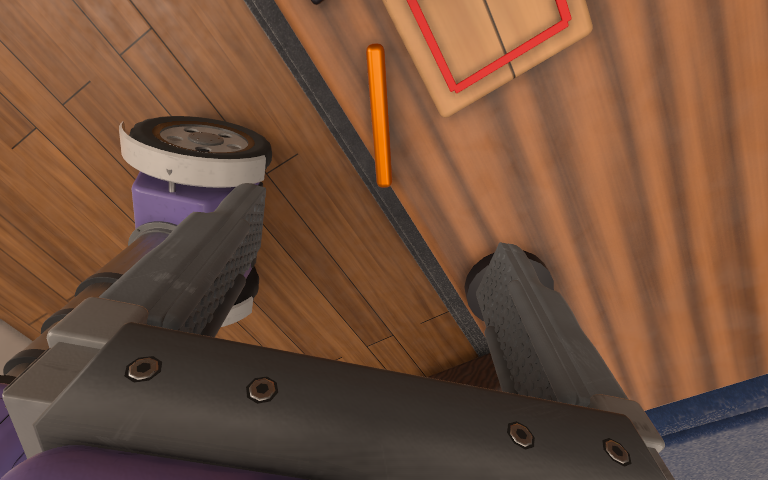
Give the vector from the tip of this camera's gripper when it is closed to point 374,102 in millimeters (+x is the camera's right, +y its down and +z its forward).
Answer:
(-6, -125, 178)

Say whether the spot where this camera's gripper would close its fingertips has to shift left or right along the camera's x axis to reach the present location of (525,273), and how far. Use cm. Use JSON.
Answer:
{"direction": "right", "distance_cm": 5.3}

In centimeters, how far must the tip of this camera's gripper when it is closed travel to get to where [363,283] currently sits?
127.1

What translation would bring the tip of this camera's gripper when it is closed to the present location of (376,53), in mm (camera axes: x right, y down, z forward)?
(-4, -159, 158)

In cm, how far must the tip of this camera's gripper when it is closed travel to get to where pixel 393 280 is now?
125.8

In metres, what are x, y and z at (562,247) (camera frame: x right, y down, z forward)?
(0.203, 0.009, 0.419)

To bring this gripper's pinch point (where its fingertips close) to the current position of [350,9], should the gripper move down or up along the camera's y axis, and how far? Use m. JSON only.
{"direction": "up", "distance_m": 0.195}

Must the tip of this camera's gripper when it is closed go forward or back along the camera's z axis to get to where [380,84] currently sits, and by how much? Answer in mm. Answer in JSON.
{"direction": "forward", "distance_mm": 170}

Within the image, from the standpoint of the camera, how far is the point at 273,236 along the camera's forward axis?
4.322 feet

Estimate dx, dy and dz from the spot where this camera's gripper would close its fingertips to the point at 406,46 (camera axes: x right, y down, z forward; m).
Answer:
(0.021, -0.166, 0.160)

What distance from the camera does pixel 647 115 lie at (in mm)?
347

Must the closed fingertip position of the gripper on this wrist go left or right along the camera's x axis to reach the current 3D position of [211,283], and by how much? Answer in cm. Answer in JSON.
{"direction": "left", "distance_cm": 4.2}

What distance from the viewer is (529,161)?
0.371m

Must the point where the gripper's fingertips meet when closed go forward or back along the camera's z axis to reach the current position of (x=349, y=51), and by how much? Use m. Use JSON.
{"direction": "forward", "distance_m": 0.172}

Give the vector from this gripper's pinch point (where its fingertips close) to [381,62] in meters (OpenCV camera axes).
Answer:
(0.000, -0.154, 0.162)

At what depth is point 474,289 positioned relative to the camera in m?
0.427

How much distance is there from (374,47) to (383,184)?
4.80 inches

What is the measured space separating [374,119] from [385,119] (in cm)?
1.0

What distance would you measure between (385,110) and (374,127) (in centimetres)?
1.8

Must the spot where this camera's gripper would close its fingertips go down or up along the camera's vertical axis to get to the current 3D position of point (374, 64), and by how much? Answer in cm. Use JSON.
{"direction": "up", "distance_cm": 15.2}
